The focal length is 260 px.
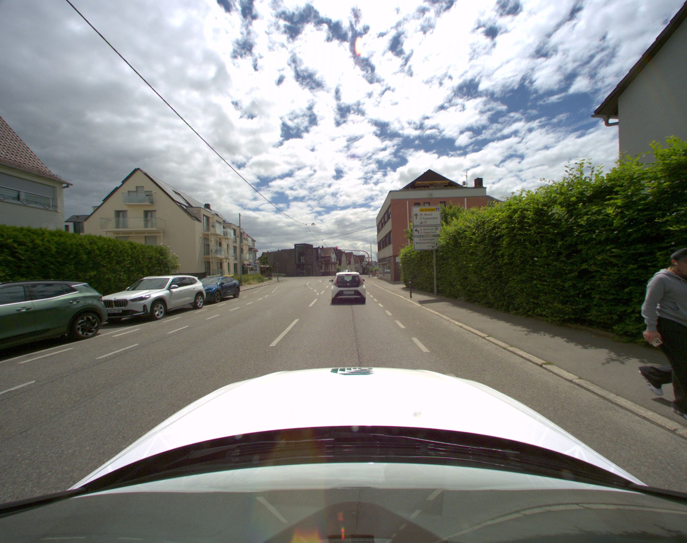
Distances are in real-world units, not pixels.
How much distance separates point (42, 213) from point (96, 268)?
7.91 metres

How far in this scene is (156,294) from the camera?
9.59 m

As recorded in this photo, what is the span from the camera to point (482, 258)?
839 cm

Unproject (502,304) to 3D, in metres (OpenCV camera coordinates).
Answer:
(4.78, 1.04, 7.96)

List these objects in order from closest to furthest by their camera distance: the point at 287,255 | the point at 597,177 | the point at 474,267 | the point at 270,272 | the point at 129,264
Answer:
the point at 597,177 < the point at 474,267 < the point at 129,264 < the point at 270,272 < the point at 287,255

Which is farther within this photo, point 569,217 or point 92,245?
point 92,245

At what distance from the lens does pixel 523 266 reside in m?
6.79

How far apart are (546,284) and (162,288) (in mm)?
12759

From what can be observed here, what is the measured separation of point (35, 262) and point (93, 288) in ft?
12.6

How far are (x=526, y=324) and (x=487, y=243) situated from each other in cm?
285

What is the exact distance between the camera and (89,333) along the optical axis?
6969mm

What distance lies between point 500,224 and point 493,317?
2643 mm

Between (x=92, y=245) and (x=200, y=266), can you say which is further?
(x=200, y=266)

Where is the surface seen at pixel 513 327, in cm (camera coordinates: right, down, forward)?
(392, 133, 610)

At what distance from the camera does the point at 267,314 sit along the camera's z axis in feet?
30.7

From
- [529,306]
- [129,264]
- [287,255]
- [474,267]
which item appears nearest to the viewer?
[529,306]

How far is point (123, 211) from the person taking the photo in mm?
27434

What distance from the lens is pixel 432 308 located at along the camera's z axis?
31.4ft

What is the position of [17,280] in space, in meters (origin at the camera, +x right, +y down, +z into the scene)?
(-10.91, 0.34, 8.47)

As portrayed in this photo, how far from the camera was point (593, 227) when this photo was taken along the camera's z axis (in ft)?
15.8

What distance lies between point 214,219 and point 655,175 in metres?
37.6

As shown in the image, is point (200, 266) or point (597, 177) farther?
point (200, 266)

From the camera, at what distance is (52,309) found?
20.1 ft
